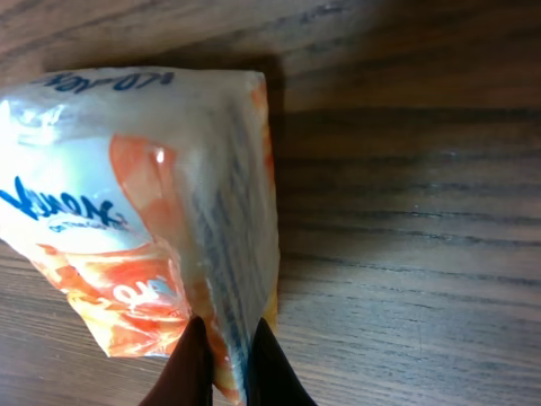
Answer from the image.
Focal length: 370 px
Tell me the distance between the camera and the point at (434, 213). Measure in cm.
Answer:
7.2
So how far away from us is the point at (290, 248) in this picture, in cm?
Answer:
8.7
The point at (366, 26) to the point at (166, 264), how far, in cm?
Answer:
4.9
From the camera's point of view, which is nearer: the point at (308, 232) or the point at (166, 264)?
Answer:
point at (166, 264)
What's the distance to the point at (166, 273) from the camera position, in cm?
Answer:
6.3
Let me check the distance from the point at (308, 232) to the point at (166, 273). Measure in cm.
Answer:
3.4
